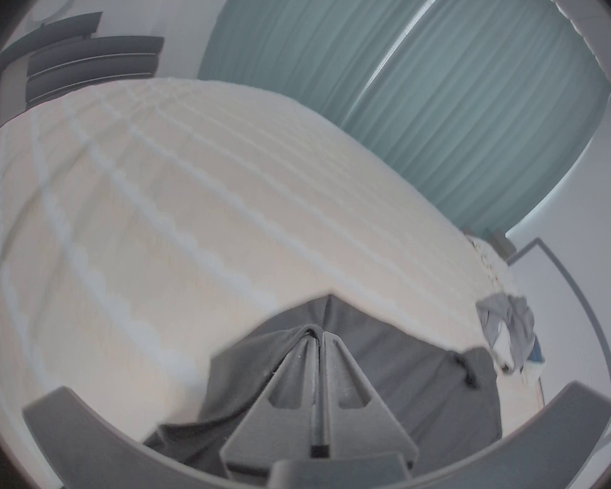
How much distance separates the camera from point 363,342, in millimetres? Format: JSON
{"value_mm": 151}
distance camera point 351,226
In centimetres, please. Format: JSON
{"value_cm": 28.6}
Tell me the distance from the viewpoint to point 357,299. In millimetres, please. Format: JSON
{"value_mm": 195}
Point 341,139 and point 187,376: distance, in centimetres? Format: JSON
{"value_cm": 88.7}
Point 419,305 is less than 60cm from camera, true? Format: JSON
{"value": true}
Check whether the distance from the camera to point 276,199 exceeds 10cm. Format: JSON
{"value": true}
